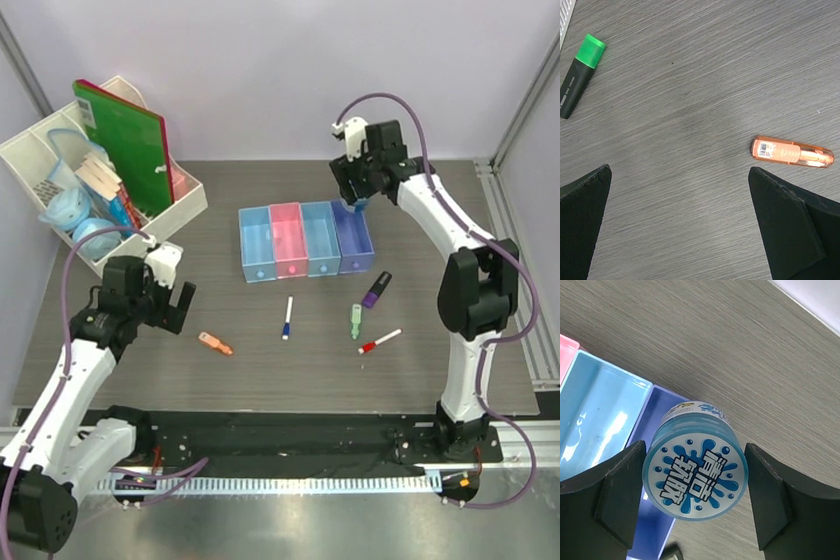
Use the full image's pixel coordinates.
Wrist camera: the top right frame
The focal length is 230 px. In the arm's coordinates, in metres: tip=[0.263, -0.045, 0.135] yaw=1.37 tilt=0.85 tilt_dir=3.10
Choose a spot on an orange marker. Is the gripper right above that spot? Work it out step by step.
Orange marker: pixel (791, 152)
Going straight down, the gripper lands at: (700, 152)
Gap right in the picture ≈ 0.098 m
Gap up in the picture ≈ 0.003 m
Picture right, in the arm's axes = (cos(yaw), sin(yaw)) = (cos(1.37), sin(1.37)) = (0.199, 0.980)
Picture up, in the arm's axes = (-sin(yaw), cos(yaw)) = (-0.980, 0.199)
Move = gap right · picture right + gap up · picture up = 0.098 · (0.199, 0.980) + 0.003 · (-0.980, 0.199) = (0.017, 0.097) m
New position = tip + move = (0.263, -0.045) + (0.017, 0.097) = (0.280, 0.052) m
Distance to move = √(0.017² + 0.097²) = 0.098 m
Lined up (within 0.02 m)? 0.098 ≥ 0.02, so no
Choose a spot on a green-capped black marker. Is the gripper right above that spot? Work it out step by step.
Green-capped black marker: pixel (579, 84)
Going straight down, the gripper lands at: (700, 152)
Gap right in the picture ≈ -0.145 m
Gap up in the picture ≈ 0.080 m
Picture right, in the arm's axes = (cos(yaw), sin(yaw)) = (cos(1.37), sin(1.37)) = (0.199, 0.980)
Picture up, in the arm's axes = (-sin(yaw), cos(yaw)) = (-0.980, 0.199)
Move = gap right · picture right + gap up · picture up = -0.145 · (0.199, 0.980) + 0.080 · (-0.980, 0.199) = (-0.107, -0.126) m
New position = tip + move = (0.263, -0.045) + (-0.107, -0.126) = (0.156, -0.171) m
Distance to move = √((-0.107)² + (-0.126)²) = 0.165 m
Lined up (within 0.02 m)? 0.165 ≥ 0.02, so no
